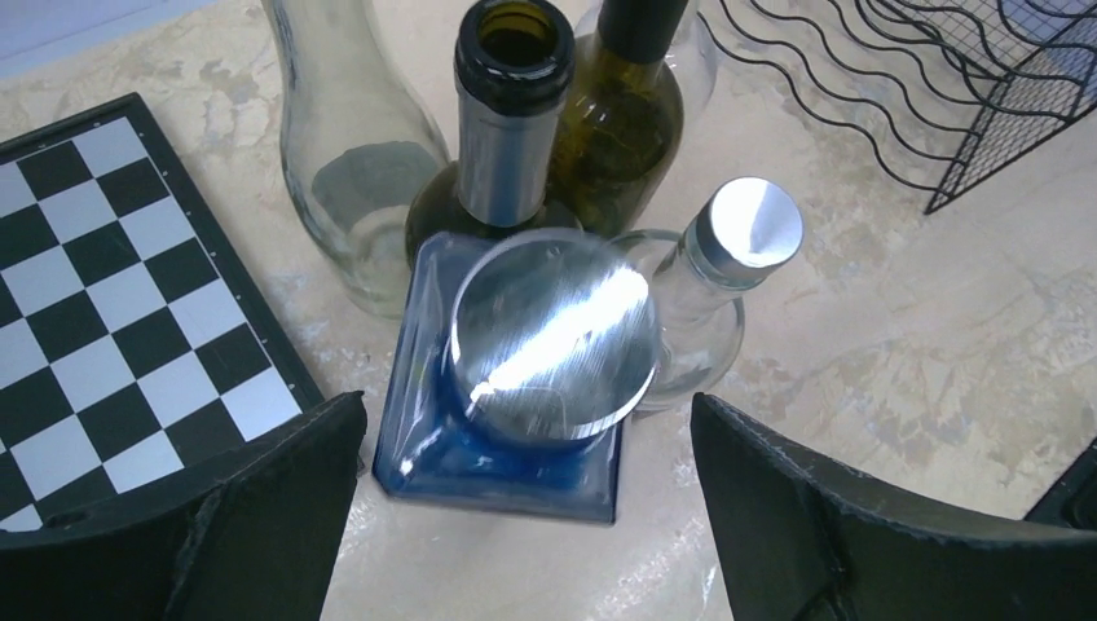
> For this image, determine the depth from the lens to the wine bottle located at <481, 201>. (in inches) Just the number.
6.8
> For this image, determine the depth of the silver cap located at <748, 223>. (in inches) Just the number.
7.0
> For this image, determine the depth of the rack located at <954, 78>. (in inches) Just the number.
21.3
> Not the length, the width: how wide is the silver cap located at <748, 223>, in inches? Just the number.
1.3
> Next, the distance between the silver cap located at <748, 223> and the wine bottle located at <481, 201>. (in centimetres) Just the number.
8.5
